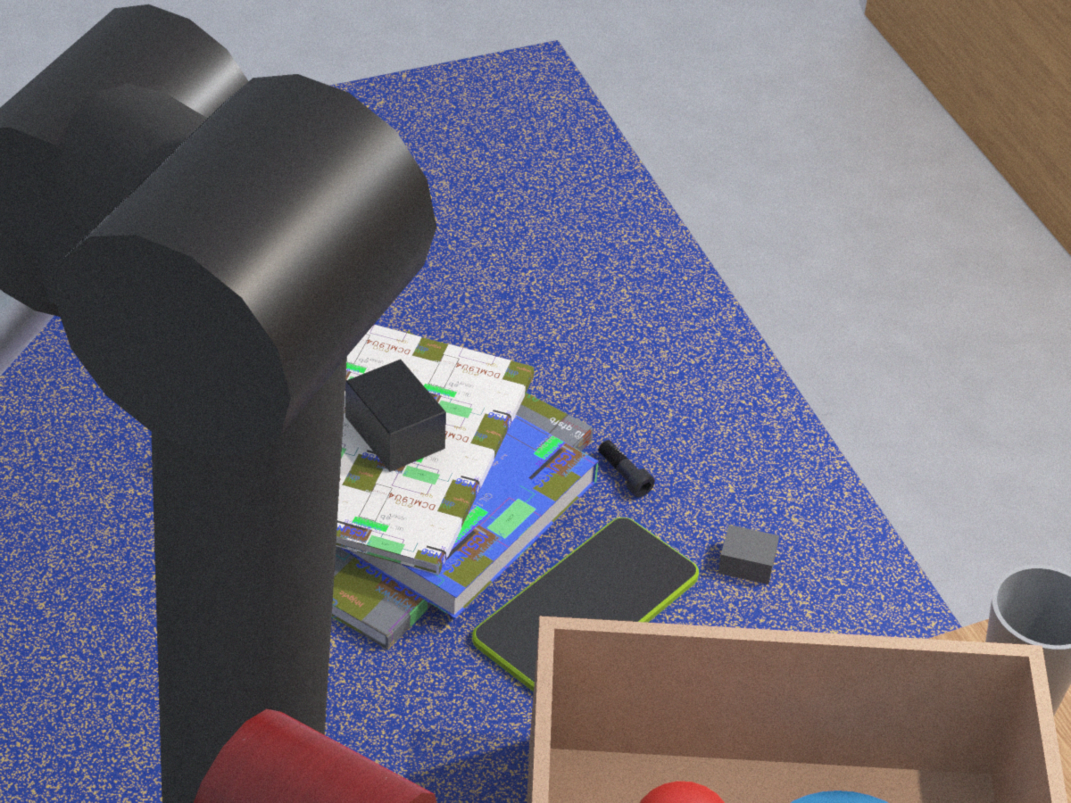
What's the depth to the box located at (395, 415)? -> 1.52 m
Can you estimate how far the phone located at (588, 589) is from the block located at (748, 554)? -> 0.11 m
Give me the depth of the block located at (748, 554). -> 1.53 m
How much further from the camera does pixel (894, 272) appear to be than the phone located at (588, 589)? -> 1.62 m
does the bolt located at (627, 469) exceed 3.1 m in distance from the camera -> nope
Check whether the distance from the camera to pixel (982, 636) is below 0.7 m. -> nope
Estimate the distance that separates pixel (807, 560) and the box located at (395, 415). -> 0.30 m
